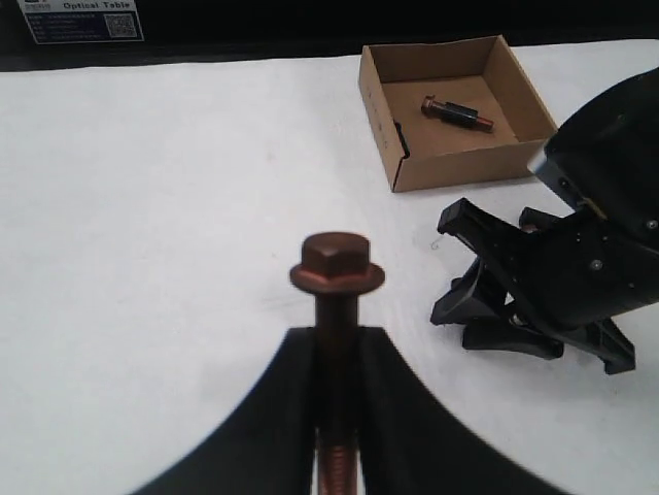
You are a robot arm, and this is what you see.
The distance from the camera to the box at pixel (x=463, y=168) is 45.0 cm.
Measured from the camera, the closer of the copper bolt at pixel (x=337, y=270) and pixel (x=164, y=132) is the copper bolt at pixel (x=337, y=270).
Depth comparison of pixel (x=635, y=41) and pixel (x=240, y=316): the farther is pixel (x=635, y=41).
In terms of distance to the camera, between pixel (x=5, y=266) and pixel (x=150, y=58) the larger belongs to pixel (x=150, y=58).
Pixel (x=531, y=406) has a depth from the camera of 36.5 cm.
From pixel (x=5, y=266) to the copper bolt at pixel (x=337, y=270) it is 39.4 cm.
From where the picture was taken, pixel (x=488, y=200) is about 46.7 cm away.
